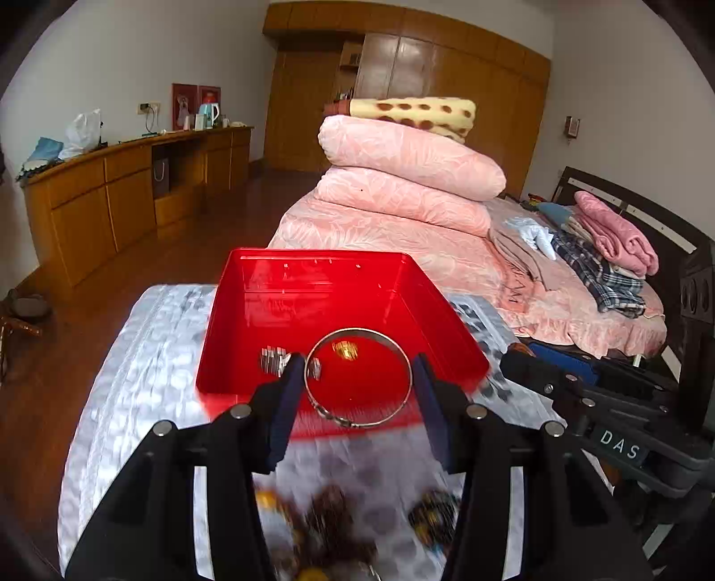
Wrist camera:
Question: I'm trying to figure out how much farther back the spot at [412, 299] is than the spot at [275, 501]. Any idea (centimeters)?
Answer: 22.9 cm more distance.

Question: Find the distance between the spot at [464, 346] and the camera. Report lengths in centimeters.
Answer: Maybe 26.6 cm.

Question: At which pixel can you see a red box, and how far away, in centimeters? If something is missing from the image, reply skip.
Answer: [313, 304], 36.9 cm

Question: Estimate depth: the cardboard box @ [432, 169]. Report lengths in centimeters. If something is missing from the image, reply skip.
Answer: skip

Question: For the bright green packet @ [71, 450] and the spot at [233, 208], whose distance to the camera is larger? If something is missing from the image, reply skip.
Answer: skip

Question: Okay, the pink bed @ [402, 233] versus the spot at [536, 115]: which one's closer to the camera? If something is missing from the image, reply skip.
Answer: Going with the pink bed @ [402, 233].

